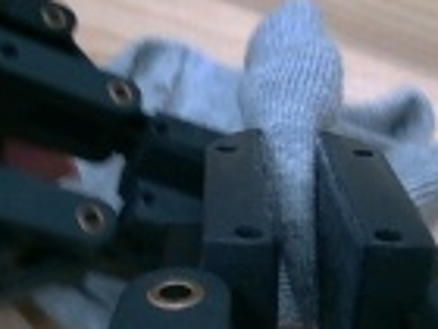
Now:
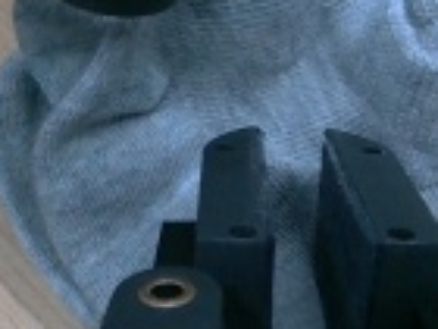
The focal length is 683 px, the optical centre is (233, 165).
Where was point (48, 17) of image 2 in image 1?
moved
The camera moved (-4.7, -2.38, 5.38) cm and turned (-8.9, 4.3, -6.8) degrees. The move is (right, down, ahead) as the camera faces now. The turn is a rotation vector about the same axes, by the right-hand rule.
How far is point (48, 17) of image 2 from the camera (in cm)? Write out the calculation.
In image 1: it moved, so can't triangulate
Depth by eye: about 9.8 cm
